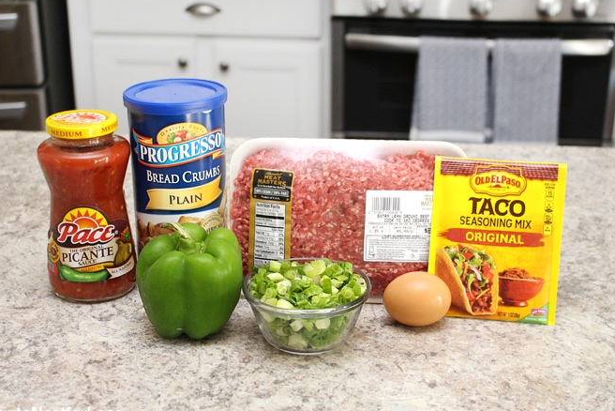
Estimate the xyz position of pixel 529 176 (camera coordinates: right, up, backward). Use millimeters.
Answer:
(289, 37, -992)

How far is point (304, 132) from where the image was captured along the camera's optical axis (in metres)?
2.72

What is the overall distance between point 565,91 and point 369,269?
1764 mm

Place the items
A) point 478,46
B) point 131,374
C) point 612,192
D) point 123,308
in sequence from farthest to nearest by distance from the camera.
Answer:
point 478,46
point 612,192
point 123,308
point 131,374

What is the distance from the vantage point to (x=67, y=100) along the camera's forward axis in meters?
2.96

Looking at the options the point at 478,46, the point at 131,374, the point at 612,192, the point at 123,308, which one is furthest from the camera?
the point at 478,46

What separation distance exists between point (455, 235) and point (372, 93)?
1637 millimetres

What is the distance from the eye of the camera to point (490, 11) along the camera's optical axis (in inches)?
98.3

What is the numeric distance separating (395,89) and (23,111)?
134cm

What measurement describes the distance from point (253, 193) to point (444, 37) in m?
1.67

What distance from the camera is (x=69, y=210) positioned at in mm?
976

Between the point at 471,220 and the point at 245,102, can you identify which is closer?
the point at 471,220

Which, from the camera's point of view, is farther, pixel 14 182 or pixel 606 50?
pixel 606 50

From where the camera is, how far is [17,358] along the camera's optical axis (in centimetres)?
90

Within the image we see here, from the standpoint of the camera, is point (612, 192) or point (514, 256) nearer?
point (514, 256)

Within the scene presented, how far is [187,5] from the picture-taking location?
2.62m

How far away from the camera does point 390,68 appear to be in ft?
8.40

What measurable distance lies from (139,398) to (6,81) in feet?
7.23

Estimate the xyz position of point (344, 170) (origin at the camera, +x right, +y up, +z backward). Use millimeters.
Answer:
(50, 48, -1036)

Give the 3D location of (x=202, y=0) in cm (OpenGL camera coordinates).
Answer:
(-36, 70, -261)

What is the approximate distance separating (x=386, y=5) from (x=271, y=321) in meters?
1.83

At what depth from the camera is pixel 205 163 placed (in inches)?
39.5

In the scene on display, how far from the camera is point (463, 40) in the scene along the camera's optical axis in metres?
2.45
